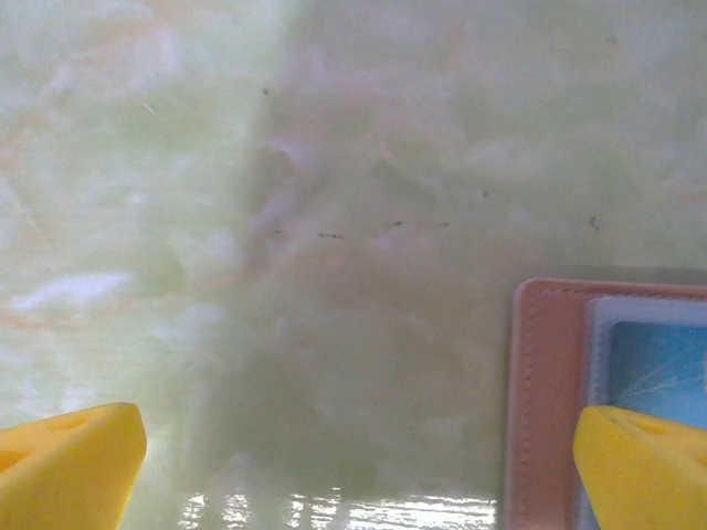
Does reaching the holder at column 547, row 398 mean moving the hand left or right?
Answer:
right
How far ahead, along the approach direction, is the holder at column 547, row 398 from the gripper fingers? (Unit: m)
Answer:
0.011 m
